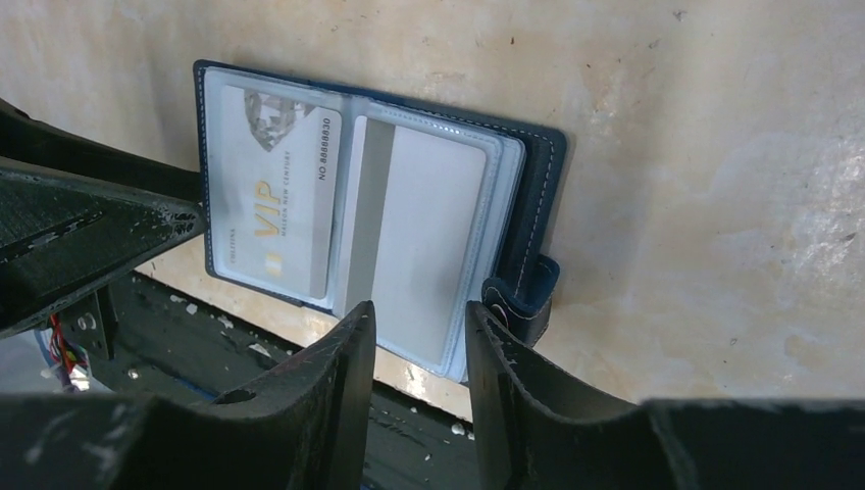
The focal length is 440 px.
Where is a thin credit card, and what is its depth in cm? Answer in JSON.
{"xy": [277, 143], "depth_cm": 18.2}
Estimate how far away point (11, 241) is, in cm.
15.6
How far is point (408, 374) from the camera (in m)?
0.199
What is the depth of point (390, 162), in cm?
16.0
